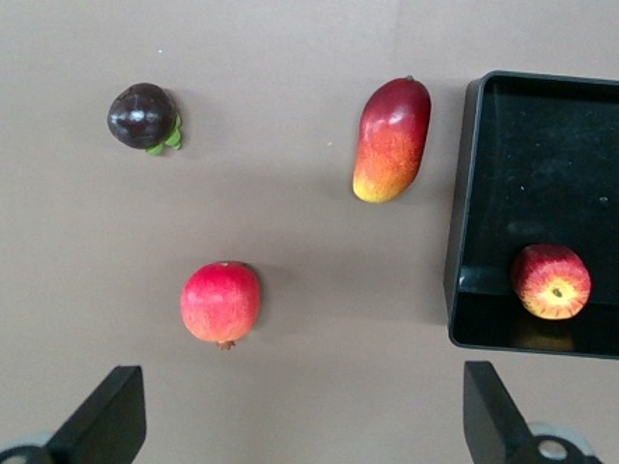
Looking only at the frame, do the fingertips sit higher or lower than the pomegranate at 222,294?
Lower.
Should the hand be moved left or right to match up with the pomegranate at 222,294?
Left.
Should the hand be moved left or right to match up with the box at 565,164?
Right.
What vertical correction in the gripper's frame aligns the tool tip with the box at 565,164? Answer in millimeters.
36 millimeters up.
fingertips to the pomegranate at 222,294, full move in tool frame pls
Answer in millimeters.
103 millimeters left; 86 millimeters down; 345 millimeters forward.
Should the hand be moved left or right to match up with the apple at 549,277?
Right.
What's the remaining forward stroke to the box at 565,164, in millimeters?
Roughly 381 millimeters.
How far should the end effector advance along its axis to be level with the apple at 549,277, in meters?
Roughly 0.330 meters.
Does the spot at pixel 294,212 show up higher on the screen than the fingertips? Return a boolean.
True.
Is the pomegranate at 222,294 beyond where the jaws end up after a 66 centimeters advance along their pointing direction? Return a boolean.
False
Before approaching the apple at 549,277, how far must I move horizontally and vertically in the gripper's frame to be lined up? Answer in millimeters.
203 millimeters right; 65 millimeters down.
